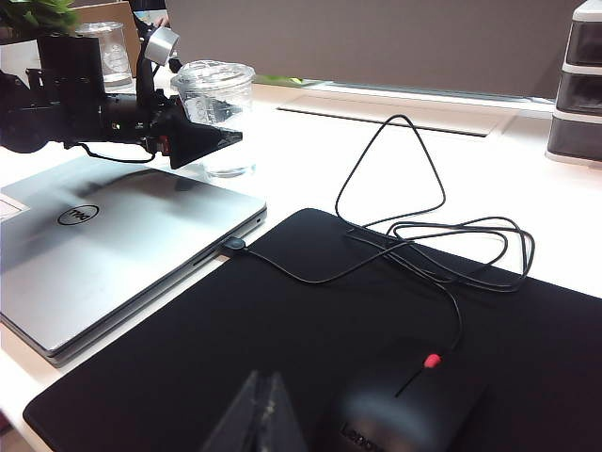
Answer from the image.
Say whether the laptop is left of the gripper. Answer in JSON.
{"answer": true}
How far to go forward till I'm level with the laptop in cm? Answer in JSON.
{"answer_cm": 27.4}
